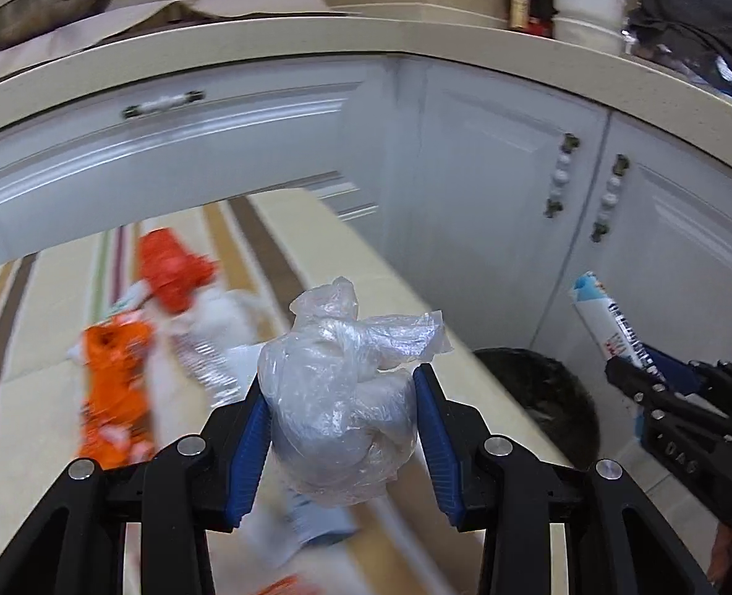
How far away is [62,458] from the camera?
16.8cm

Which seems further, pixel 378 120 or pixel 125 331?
pixel 378 120

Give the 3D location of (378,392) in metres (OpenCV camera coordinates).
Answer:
(0.004, 0.027, 0.107)

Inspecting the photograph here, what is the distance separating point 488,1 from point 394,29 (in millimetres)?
376

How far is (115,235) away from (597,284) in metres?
0.47

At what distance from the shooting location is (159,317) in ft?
0.89

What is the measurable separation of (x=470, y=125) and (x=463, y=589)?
1.921 ft

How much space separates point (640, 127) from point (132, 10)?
707 millimetres

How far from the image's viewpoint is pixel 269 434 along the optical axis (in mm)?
105

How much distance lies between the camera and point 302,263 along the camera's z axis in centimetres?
33.5

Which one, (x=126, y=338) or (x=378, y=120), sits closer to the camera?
(x=126, y=338)

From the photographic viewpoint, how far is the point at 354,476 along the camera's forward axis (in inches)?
4.26

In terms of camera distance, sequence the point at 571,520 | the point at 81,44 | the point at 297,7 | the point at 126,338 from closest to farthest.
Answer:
the point at 571,520 → the point at 126,338 → the point at 81,44 → the point at 297,7

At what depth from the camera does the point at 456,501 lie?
69 millimetres

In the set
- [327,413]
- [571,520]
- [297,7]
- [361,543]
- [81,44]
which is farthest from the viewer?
[297,7]

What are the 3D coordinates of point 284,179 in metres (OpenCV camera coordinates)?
(-0.138, -0.200, 0.616)

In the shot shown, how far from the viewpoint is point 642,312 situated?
404 millimetres

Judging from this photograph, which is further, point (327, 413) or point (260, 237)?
point (260, 237)

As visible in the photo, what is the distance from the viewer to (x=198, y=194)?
537 millimetres

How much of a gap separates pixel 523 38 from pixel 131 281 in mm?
526

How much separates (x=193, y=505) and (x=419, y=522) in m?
0.14

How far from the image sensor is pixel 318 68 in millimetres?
522

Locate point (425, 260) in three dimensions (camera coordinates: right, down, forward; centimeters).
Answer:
(12.1, -7.5, 77.1)
